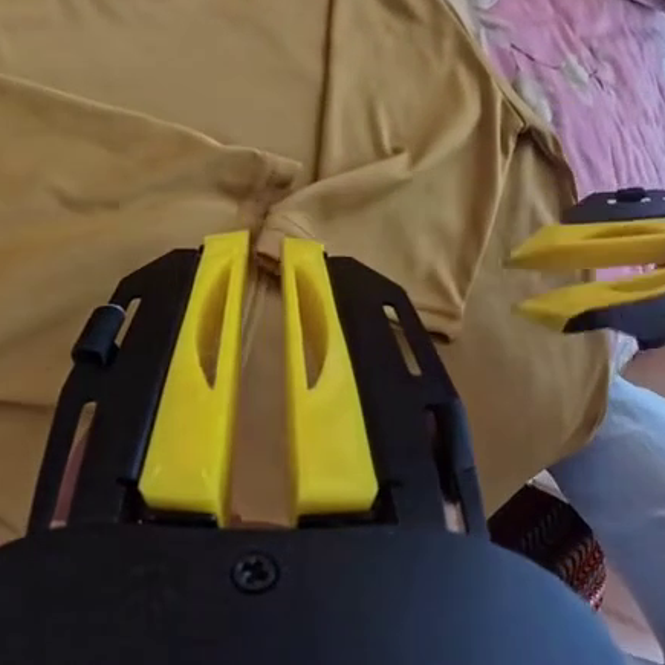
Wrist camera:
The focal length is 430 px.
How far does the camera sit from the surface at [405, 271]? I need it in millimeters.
approx. 249 mm

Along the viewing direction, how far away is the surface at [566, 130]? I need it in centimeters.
approx. 30.7 cm

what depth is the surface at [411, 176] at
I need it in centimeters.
approx. 24.3 cm

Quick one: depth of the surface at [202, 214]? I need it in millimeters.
approx. 193 mm

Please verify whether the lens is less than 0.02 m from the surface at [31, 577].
no

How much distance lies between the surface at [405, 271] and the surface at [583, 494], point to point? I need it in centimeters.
approx. 48.9 cm

